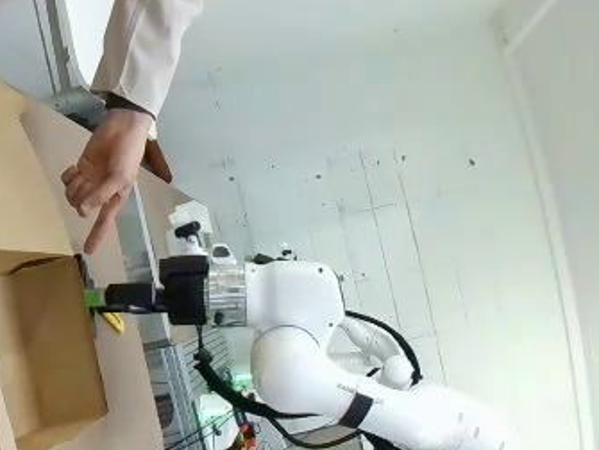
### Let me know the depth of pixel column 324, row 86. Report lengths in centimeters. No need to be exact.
351 cm

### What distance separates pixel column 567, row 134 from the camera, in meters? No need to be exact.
3.04 m

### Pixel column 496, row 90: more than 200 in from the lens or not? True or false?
False

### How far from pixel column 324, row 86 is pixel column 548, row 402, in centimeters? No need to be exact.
217 cm

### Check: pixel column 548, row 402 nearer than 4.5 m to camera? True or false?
True

